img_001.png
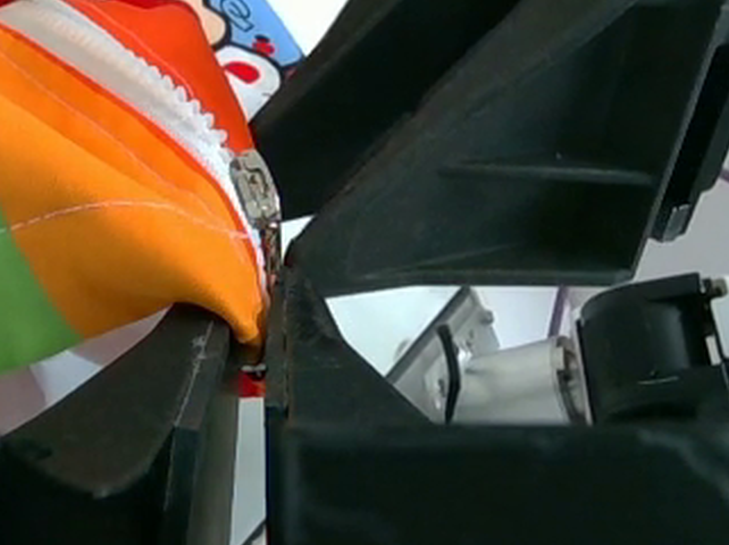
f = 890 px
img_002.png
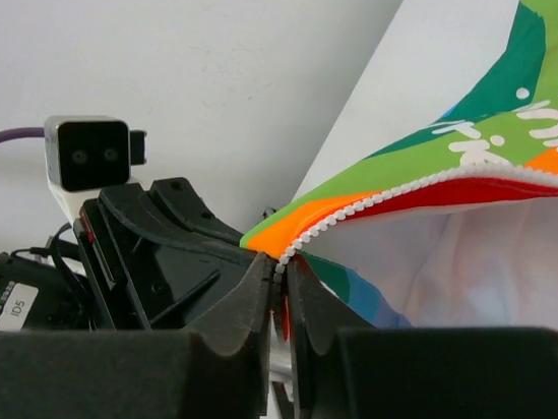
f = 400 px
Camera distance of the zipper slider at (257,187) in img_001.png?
145 millimetres
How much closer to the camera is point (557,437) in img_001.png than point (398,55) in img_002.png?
496 millimetres
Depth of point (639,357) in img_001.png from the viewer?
473 millimetres
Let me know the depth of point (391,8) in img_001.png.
183 millimetres
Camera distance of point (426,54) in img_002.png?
479 millimetres
